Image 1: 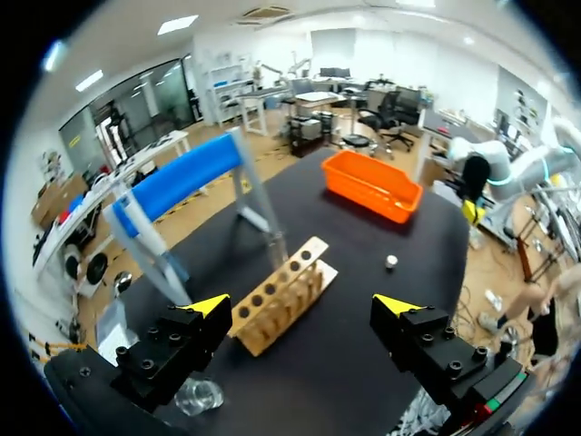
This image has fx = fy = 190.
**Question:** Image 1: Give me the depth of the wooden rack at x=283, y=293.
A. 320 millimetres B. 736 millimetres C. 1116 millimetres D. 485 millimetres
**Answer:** A.

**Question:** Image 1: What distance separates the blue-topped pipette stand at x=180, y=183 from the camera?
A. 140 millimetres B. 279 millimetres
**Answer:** B.

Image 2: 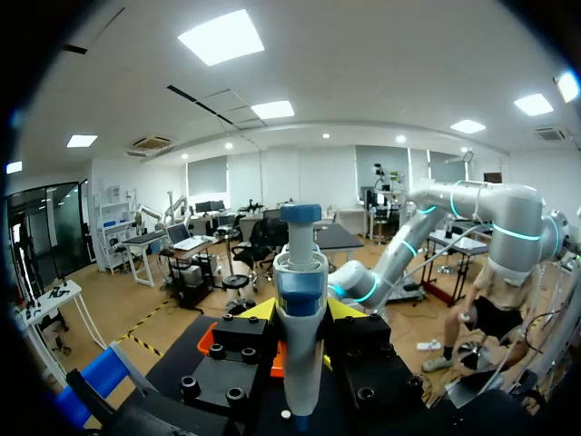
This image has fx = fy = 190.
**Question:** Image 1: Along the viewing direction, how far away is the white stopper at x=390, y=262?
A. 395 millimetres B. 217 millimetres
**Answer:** A.

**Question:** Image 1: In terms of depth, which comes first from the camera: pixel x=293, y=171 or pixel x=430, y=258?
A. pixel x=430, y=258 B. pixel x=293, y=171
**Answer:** A.

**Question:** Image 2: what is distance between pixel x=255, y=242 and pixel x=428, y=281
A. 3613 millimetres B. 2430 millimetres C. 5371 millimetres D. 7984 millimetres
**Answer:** B.

